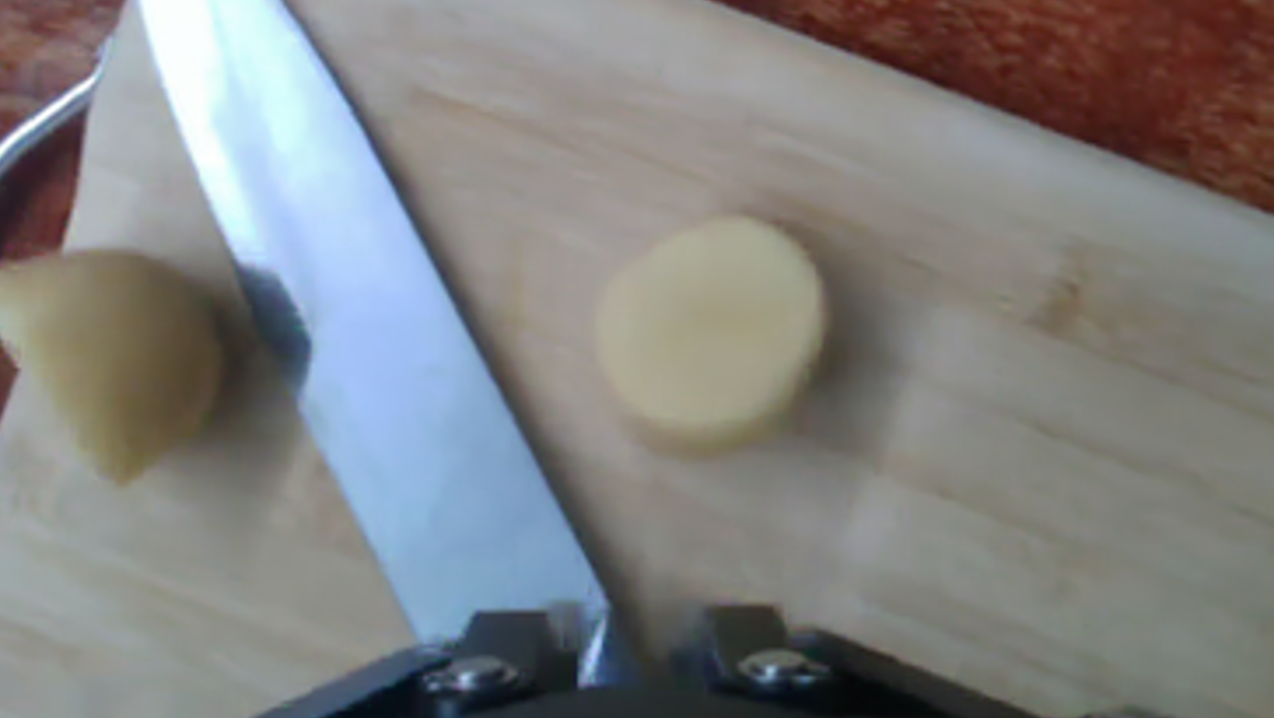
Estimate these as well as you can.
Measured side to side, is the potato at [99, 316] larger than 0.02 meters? yes
